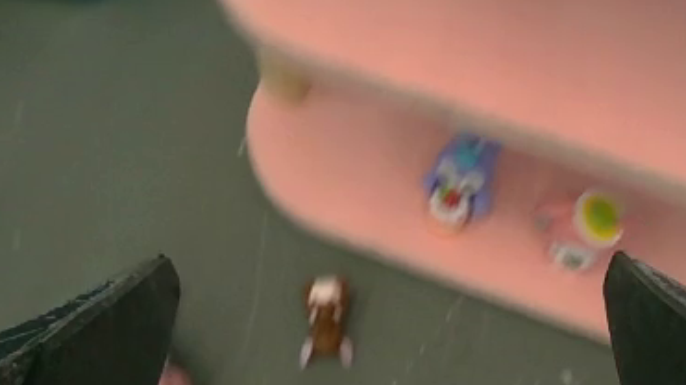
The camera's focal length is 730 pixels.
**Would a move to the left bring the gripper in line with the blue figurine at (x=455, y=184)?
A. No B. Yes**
A. No

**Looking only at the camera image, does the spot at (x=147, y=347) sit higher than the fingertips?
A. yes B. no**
B. no

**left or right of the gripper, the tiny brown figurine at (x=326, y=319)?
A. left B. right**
A. left

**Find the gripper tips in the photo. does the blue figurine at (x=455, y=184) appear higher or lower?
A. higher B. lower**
A. higher

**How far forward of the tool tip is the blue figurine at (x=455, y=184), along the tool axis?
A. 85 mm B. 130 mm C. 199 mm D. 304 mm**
C. 199 mm

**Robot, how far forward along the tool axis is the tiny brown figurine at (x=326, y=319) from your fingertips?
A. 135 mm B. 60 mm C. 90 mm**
A. 135 mm

